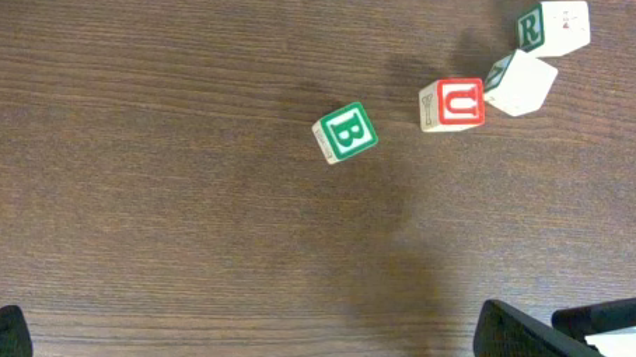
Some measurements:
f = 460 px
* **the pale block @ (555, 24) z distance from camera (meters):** 0.30
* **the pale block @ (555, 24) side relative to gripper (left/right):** right
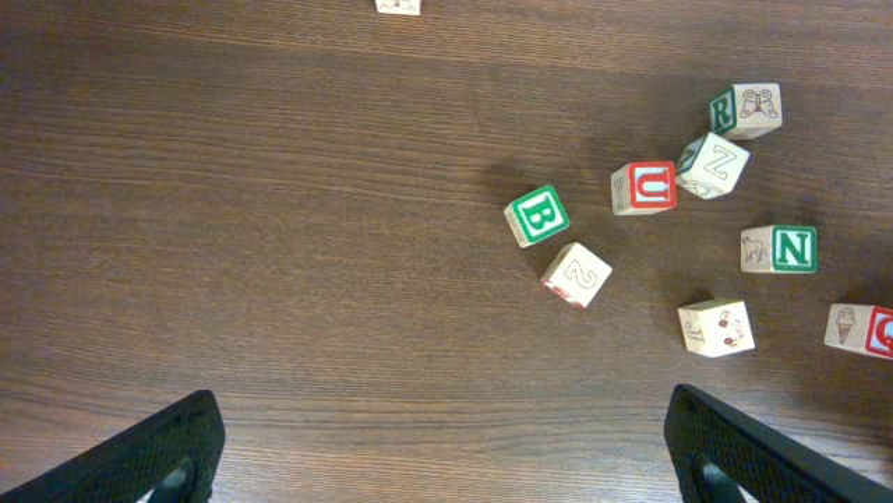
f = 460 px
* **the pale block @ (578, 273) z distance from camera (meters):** 0.29
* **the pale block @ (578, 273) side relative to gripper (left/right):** right
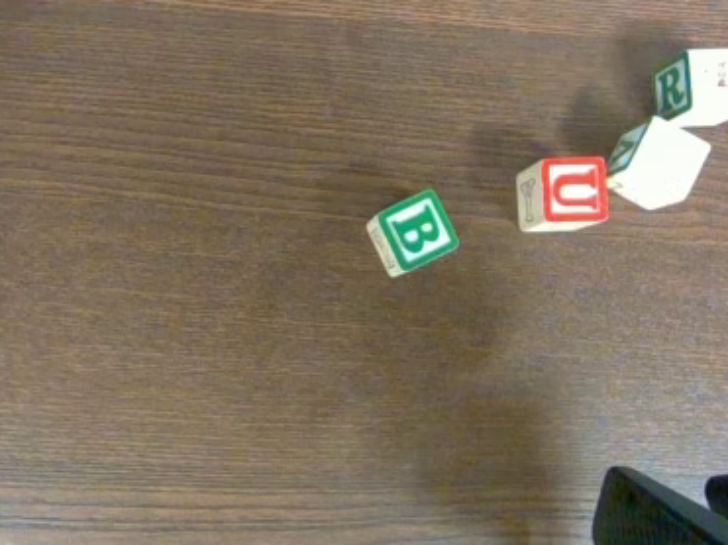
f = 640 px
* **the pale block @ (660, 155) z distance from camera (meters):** 0.30
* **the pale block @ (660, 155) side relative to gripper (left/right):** right
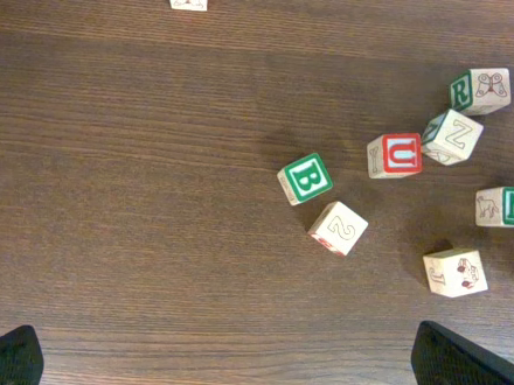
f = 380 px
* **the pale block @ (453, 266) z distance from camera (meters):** 0.29
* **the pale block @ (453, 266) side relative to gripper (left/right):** right
